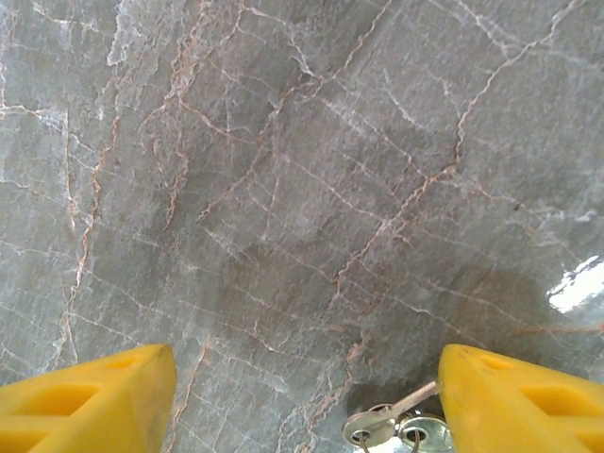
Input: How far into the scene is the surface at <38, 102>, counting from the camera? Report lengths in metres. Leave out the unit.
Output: 0.113
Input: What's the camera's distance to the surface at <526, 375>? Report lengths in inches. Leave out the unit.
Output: 2.9
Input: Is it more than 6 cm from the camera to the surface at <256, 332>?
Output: yes
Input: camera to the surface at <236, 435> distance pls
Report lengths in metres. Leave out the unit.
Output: 0.110
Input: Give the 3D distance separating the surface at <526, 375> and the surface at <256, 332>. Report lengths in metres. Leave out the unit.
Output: 0.066
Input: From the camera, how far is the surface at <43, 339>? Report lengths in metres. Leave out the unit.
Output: 0.125
